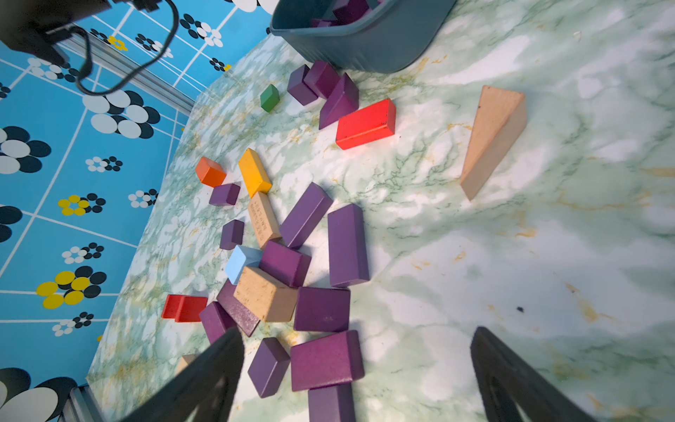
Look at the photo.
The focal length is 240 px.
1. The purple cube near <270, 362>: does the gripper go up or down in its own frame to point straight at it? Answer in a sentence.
For pointing at the purple cube near <270, 362>, the required vertical shift in the gripper frame is down.
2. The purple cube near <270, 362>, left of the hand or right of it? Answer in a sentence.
The purple cube near <270, 362> lies to the gripper's left.
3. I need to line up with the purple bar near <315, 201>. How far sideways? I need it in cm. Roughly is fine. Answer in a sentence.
The sideways correction needed to align the end effector with the purple bar near <315, 201> is 4cm to the left.
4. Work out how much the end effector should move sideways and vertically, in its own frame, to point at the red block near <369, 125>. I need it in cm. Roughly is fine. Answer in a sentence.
The sideways and vertical offset from the gripper's axis to the red block near <369, 125> is 2cm to the right and 5cm up.
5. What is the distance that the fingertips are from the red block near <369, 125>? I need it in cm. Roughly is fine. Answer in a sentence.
The straight-line distance between the gripper tips and the red block near <369, 125> is 17cm.
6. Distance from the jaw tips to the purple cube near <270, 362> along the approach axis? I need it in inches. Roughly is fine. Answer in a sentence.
The approach depth from the fingertips to the purple cube near <270, 362> is about 2in.
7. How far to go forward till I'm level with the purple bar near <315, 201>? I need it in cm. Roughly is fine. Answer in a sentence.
Ignoring sideways offset, the purple bar near <315, 201> is ahead of the fingertips along the approach axis by 14cm.
